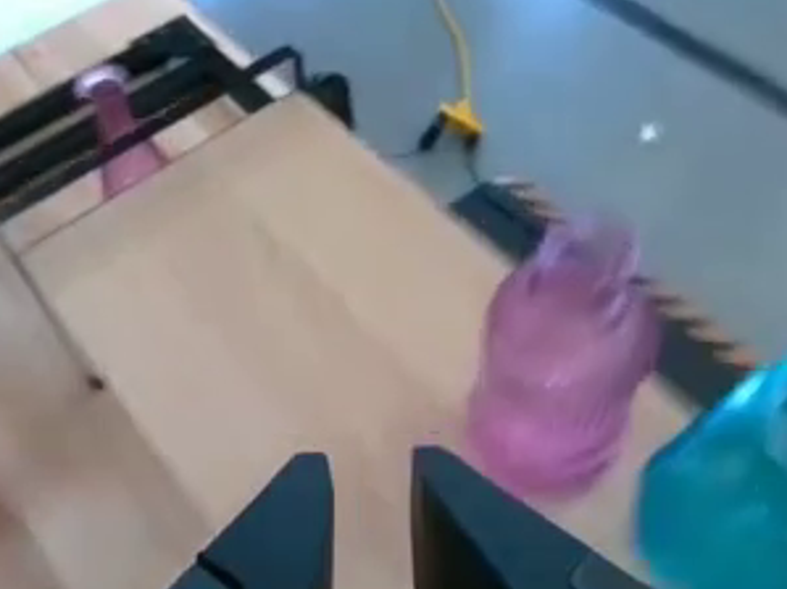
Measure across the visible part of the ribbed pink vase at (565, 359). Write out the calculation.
Real span ≈ 5.7 cm
Edge pixels: (484, 342), (646, 376)
Span in pixels = √((646 − 484)² + (376 − 342)²) = 166 px
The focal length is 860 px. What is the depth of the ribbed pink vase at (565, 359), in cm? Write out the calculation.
Depth = focal length × real span ÷ span in pixels = 860 × 5.7 ÷ 166 = 29.5 cm
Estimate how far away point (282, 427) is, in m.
0.40
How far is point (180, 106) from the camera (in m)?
0.74
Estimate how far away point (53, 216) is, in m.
0.69
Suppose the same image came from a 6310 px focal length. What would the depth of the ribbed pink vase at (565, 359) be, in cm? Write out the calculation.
Depth = focal length × real span ÷ span in pixels = 6310 × 5.7 ÷ 166 = 216.7 cm
